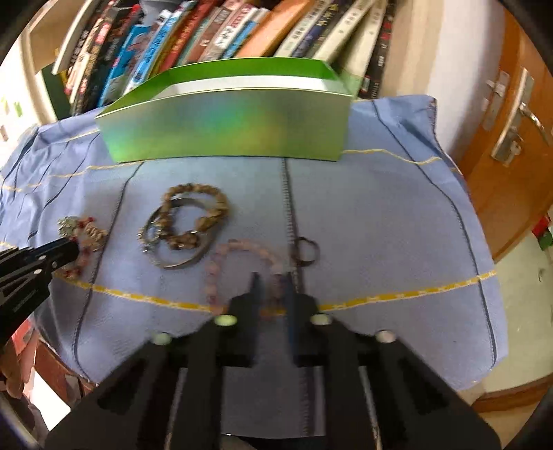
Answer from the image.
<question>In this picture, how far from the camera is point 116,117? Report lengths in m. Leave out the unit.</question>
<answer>0.160</answer>
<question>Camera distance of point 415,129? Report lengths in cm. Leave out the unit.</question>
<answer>23.0</answer>
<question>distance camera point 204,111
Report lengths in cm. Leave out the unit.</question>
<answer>16.5</answer>
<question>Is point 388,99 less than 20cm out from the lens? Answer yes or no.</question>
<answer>No.</answer>
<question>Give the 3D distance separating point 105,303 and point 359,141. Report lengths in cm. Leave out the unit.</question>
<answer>30.5</answer>
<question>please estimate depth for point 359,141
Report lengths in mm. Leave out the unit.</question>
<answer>232</answer>
